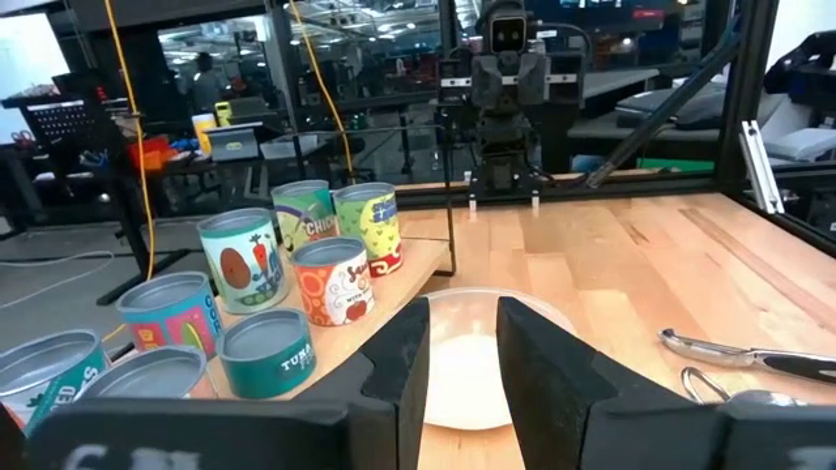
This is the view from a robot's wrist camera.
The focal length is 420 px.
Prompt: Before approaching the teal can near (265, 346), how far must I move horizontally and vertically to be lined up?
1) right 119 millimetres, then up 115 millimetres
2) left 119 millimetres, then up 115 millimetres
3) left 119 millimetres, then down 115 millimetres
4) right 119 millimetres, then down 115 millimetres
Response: 3) left 119 millimetres, then down 115 millimetres

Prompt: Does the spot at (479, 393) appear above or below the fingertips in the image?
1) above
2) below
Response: 2) below

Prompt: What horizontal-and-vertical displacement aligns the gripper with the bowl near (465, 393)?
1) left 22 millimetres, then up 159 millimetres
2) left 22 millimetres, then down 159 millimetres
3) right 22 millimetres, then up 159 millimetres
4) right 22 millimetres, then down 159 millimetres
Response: 4) right 22 millimetres, then down 159 millimetres

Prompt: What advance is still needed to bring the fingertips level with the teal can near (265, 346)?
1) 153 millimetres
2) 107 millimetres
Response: 1) 153 millimetres

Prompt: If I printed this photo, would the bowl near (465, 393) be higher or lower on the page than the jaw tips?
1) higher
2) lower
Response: 2) lower

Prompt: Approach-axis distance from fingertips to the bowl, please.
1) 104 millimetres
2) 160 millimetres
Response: 2) 160 millimetres

